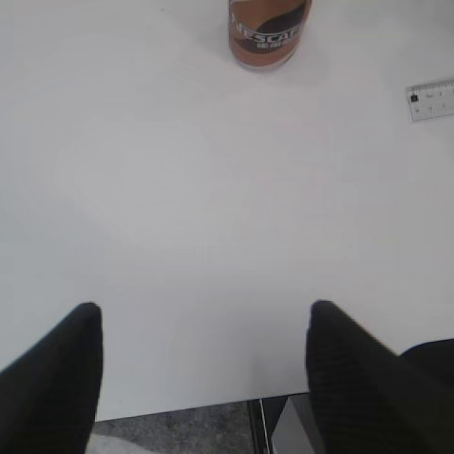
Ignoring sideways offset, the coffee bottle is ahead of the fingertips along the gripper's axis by 9 inches.
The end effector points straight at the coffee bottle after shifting 2 inches to the right and 3 inches up.
